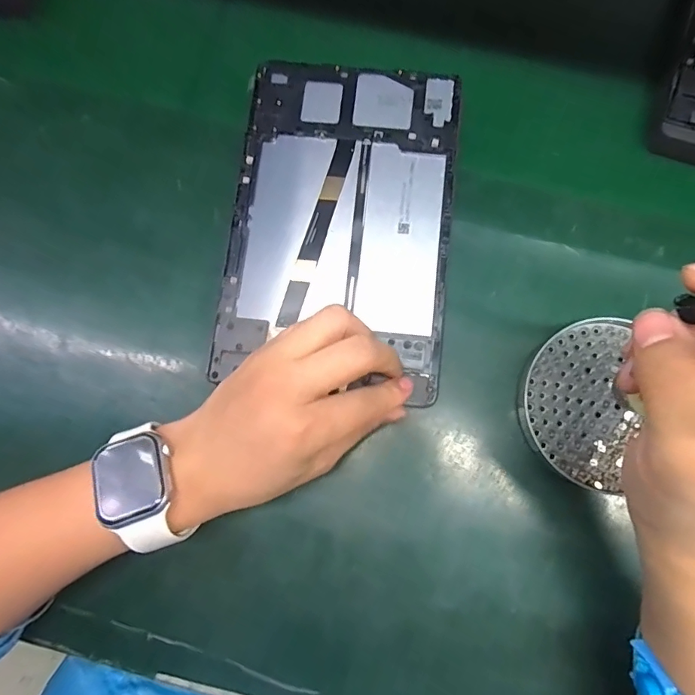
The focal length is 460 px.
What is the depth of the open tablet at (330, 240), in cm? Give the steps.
Edge pixels: (454, 77), (414, 408)
True span ~ 23.1 cm
Span in pixels = sqrt((454 - 414)**2 + (408 - 77)**2) = 333 px
Distance = focal length * true span / span in pixels = 460 * 23.1 / 333 = 31.9 cm
